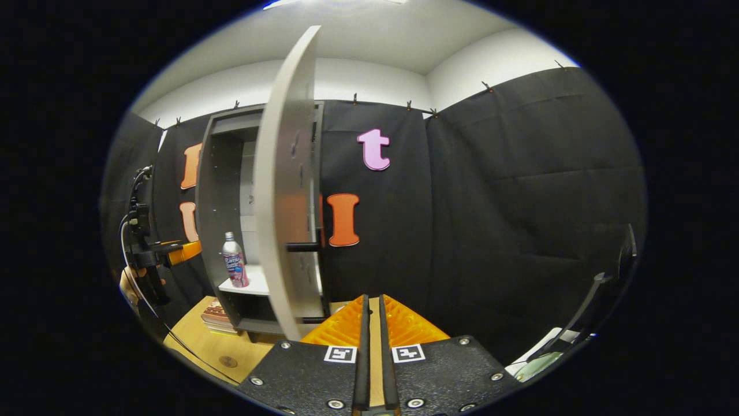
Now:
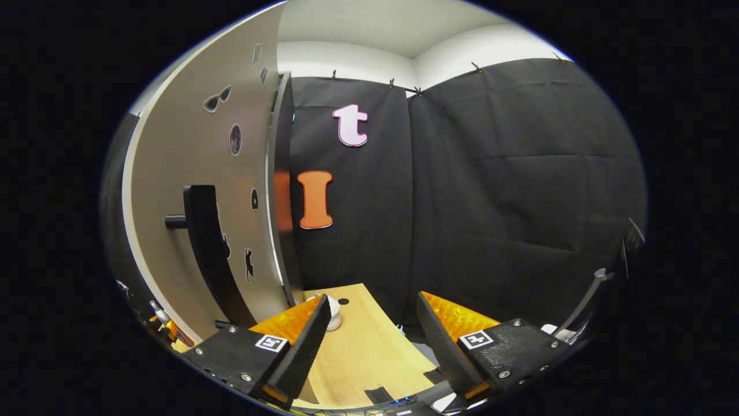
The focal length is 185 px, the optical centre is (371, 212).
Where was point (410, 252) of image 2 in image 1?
[429, 267]
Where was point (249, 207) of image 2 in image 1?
[305, 231]
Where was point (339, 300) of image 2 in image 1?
hidden
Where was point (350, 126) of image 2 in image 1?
[374, 150]
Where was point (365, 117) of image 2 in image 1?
[387, 141]
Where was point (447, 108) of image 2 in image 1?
[461, 129]
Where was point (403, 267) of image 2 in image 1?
[423, 281]
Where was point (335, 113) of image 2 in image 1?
[359, 138]
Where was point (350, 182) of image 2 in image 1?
[375, 204]
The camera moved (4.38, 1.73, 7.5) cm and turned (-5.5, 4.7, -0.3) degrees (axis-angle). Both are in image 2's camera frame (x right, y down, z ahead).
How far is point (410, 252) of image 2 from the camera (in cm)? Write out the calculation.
Same point in image 1: (429, 267)
Lens distortion: too large to triangulate
Estimated depth ≈ 105.5 cm
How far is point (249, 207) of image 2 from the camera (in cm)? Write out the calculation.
Same point in image 1: (305, 231)
Lens distortion: too large to triangulate
Estimated depth ≈ 25.1 cm
